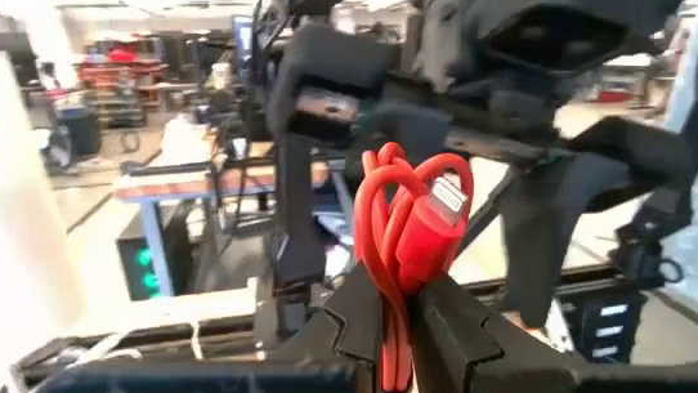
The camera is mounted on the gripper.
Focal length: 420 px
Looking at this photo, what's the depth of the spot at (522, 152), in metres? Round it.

0.19

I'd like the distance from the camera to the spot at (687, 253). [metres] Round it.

2.04

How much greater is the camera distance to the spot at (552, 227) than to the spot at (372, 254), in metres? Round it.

0.08

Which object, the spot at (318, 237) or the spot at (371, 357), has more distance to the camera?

spot at (318, 237)

